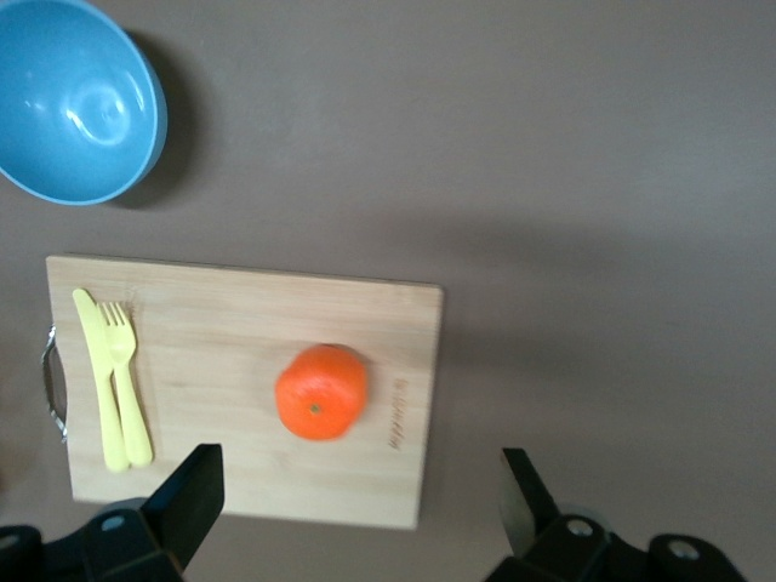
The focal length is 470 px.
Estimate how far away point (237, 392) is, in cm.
41.6
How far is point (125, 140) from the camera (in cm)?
36.3
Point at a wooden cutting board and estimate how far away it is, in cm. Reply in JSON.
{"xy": [220, 330], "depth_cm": 40.1}
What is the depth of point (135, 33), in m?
0.356
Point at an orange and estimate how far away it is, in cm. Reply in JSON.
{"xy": [321, 388], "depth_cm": 35.5}
